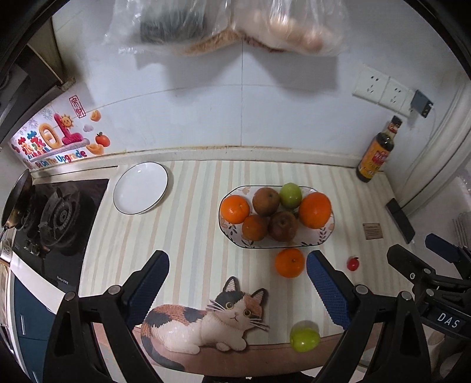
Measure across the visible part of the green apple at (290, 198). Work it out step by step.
True size ≈ 6.0 cm
Edge pixels: (289, 183), (292, 209)
Apparent size = √((292 − 289)² + (209 − 183)²) = 26 px
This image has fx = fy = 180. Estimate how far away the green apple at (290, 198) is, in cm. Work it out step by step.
Depth = focal length × true size ÷ apparent size = 180 × 6.0 ÷ 26 = 41.5 cm
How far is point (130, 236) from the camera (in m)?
0.396
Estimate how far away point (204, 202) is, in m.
0.449
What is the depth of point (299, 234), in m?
0.392
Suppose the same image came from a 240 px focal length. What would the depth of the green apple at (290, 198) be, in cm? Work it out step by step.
Depth = focal length × true size ÷ apparent size = 240 × 6.0 ÷ 26 = 55.4 cm
